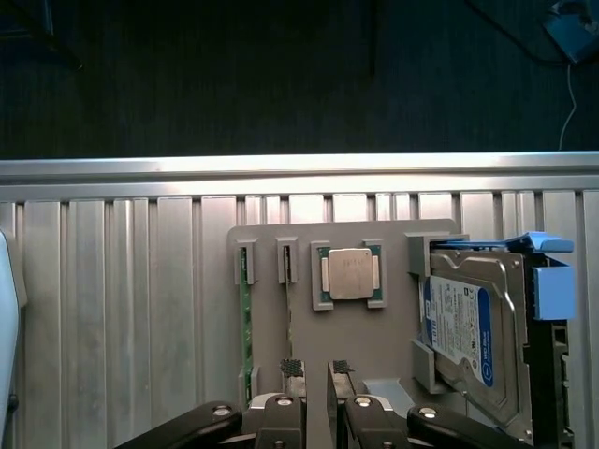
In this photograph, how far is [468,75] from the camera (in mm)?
1237

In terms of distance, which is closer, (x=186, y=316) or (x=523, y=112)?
(x=186, y=316)

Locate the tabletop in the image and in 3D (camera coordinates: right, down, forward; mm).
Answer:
[113,282], at (-167, 48, 331)

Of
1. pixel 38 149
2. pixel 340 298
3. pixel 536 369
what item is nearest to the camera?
pixel 536 369

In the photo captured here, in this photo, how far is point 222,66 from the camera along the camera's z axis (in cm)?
119.3

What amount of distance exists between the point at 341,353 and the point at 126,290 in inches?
7.88

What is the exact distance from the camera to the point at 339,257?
315mm

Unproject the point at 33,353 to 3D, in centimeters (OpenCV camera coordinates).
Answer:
(-23.7, 11.1, 32.5)

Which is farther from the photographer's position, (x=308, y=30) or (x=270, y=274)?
(x=308, y=30)

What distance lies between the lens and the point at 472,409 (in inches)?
13.16

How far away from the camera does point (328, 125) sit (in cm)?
119.6

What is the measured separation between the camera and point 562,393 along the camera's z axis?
0.18 meters

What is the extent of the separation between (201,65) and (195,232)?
3.385ft

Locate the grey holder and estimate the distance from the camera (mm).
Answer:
(360, 341), 326 mm

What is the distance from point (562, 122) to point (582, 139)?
0.09 meters

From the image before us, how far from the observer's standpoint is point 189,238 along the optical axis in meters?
0.34

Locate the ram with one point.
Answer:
[245, 323]

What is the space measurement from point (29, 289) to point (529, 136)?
4.653 feet

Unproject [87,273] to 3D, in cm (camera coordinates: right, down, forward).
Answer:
(-19.0, 4.0, 33.0)

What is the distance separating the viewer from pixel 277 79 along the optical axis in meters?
1.20
